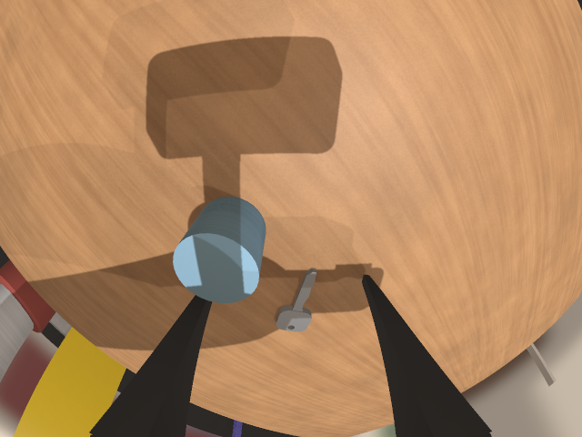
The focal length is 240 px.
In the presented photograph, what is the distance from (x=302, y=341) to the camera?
0.144 m

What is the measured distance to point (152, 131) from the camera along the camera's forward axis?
3.29 inches

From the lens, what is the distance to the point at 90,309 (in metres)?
0.139

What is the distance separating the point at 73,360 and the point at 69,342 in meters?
0.132

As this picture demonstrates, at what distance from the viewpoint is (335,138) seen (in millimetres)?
87

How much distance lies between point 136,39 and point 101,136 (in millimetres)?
46

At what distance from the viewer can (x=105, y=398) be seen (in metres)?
0.958

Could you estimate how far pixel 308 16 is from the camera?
2.57 inches

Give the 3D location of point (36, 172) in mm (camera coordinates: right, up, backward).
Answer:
(-157, 28, -86)

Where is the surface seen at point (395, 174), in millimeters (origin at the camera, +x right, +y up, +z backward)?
(44, 19, -93)

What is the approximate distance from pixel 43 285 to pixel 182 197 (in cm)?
20.0

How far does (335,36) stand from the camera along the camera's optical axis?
0.069 m

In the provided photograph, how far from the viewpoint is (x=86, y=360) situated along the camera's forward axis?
1.024m
